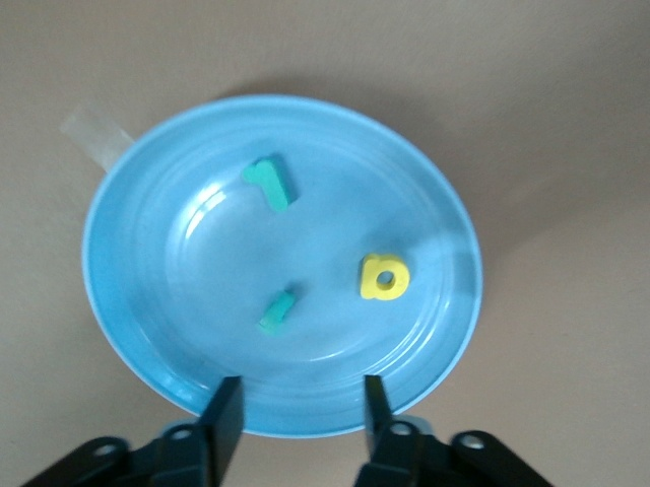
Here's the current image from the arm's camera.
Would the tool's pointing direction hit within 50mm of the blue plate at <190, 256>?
nope
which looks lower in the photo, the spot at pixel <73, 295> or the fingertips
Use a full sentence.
In the photo, the fingertips appear lower than the spot at pixel <73, 295>.
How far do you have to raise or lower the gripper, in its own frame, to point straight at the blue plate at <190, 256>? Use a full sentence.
The gripper's vertical error to the blue plate at <190, 256>, expressed in its own frame, is 5.4cm up.
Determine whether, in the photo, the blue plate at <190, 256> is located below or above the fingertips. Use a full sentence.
In the photo, the blue plate at <190, 256> is above the fingertips.
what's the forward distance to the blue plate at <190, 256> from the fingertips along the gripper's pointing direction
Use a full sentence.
The axial distance from the jaws to the blue plate at <190, 256> is 5.1cm.
